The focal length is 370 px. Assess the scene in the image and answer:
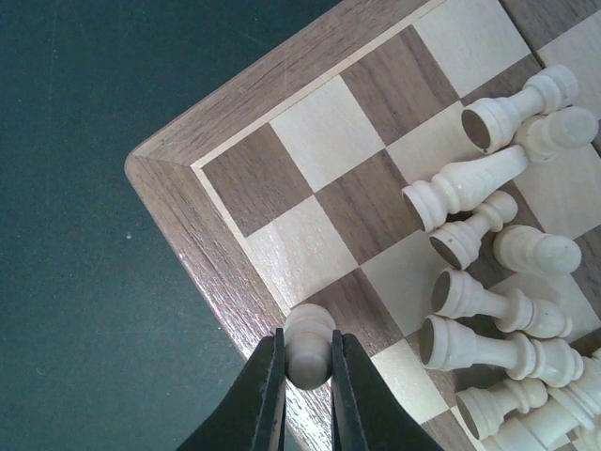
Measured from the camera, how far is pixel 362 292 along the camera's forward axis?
0.13 m

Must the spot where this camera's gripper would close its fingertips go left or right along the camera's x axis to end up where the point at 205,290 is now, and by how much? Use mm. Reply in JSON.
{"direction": "left", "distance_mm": 37}

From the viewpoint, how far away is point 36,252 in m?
0.17

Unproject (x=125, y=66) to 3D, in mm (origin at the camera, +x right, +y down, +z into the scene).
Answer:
(-76, -71, 161)

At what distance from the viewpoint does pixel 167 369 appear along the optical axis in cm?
16.6

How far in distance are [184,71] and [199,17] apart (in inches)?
0.95

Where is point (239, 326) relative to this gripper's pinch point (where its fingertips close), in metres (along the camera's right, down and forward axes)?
(-0.024, 0.004, 0.042)

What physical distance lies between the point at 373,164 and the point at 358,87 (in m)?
0.03

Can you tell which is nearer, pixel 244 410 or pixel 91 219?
pixel 244 410

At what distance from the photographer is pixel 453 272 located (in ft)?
0.39

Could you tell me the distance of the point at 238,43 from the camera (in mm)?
156

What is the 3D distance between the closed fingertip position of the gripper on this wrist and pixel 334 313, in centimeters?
4.0

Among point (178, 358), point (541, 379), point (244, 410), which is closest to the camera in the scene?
point (244, 410)

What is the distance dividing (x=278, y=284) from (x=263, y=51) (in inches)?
3.86

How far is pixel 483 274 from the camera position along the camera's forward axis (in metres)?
0.13

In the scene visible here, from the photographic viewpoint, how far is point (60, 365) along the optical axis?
0.17 metres

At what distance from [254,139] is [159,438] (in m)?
0.14

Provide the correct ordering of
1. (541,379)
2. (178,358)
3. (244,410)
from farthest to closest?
(178,358)
(541,379)
(244,410)

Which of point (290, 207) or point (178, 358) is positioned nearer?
point (290, 207)

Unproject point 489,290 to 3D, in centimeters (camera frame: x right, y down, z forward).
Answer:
(6.7, 2.2, 12.7)

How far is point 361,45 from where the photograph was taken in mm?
127

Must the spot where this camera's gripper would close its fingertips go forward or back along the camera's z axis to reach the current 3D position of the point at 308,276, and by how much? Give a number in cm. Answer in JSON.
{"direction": "forward", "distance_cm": 3.8}

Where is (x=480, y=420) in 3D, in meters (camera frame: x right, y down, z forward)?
(0.059, 0.062, 0.116)

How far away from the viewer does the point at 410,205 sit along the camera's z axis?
120 mm

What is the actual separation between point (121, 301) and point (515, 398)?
0.16 m

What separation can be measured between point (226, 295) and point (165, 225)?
3.5 cm
